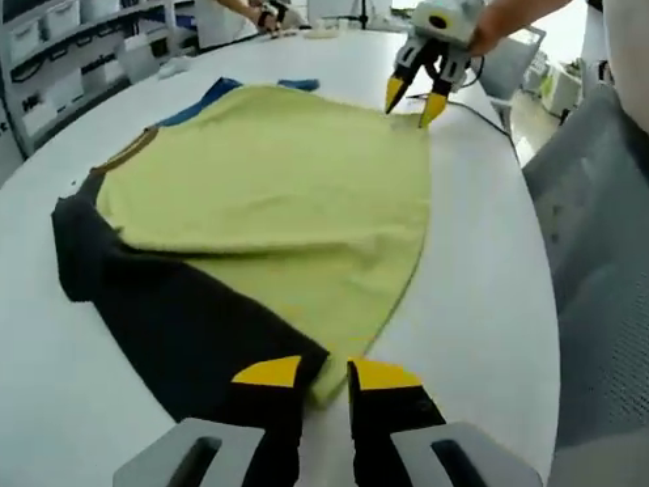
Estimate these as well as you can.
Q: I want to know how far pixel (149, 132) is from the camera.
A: 35.0 cm
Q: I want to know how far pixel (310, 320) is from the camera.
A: 15.8 cm
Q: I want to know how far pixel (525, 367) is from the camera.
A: 12.8 cm
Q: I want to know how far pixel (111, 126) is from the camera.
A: 43.2 cm
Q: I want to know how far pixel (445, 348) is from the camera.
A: 14.4 cm
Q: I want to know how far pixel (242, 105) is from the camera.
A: 35.5 cm
